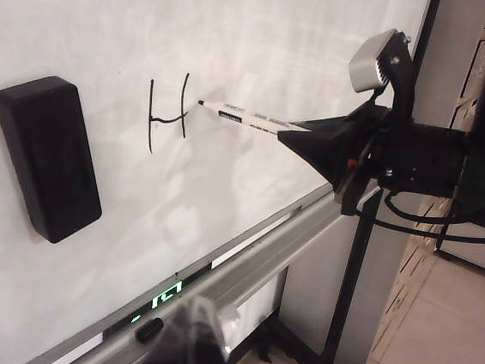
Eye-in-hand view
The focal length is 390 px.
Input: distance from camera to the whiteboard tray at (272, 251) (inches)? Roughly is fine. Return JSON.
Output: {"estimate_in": 26}
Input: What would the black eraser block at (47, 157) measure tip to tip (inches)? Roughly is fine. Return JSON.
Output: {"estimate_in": 5}
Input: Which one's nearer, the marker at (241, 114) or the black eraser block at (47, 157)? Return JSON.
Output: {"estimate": "black eraser block"}
